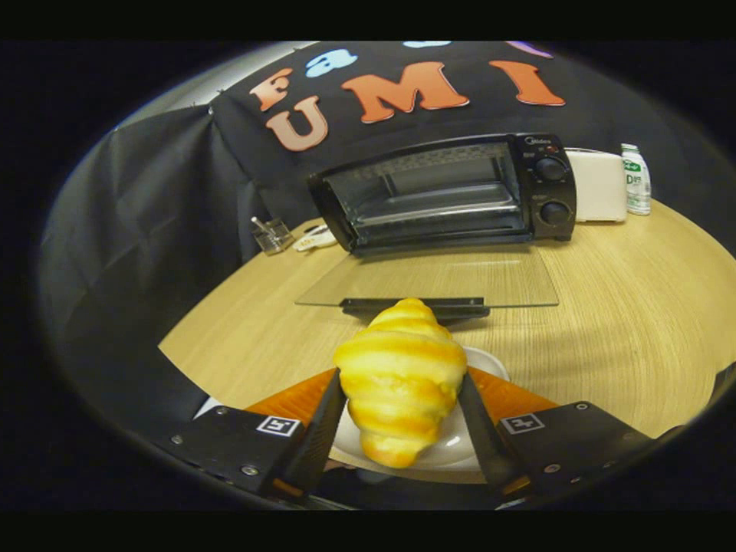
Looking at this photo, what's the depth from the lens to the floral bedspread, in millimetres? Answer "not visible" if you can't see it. not visible
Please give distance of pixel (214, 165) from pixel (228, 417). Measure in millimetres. 1169 millimetres
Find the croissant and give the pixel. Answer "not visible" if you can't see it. (400, 379)
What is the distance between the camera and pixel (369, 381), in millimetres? 108 millimetres
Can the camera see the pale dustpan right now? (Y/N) N
